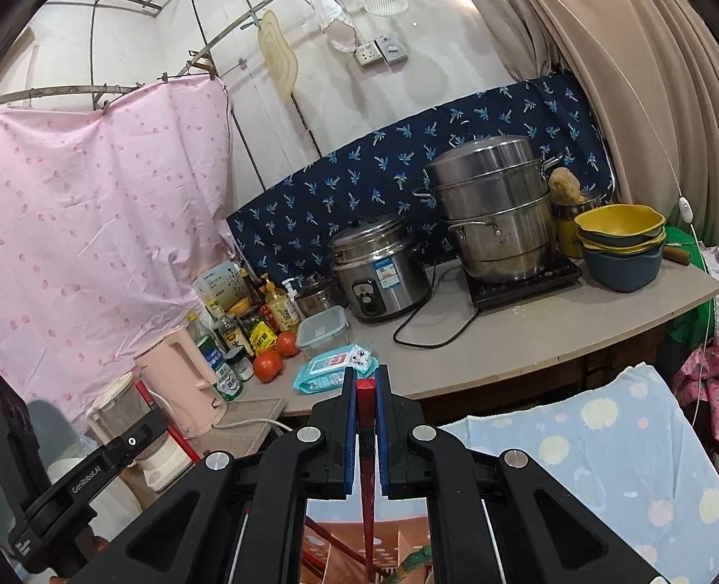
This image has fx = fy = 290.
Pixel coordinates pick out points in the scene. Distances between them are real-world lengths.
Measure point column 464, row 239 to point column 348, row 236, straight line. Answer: About 11.8 inches
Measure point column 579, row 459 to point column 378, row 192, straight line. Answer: About 35.9 inches
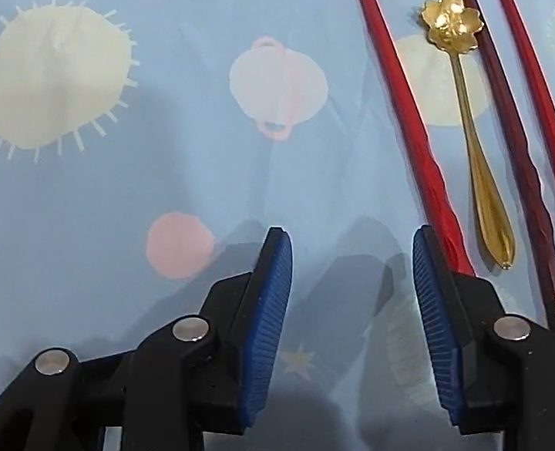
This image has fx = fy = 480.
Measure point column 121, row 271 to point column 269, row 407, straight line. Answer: About 2.1 inches
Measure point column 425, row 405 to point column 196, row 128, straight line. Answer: About 4.2 inches
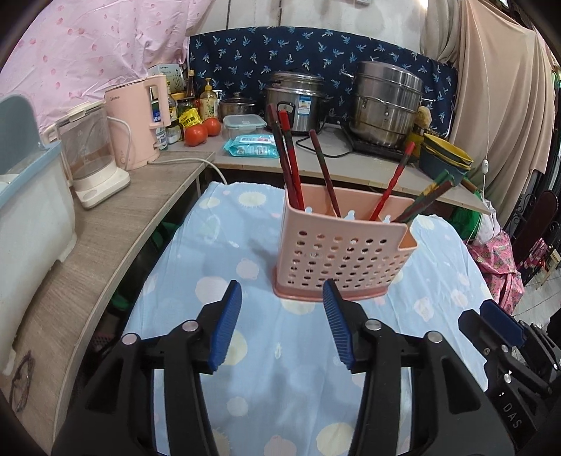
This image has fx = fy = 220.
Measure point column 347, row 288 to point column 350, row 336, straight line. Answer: About 8.8 inches
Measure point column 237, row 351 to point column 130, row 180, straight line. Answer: About 18.2 inches
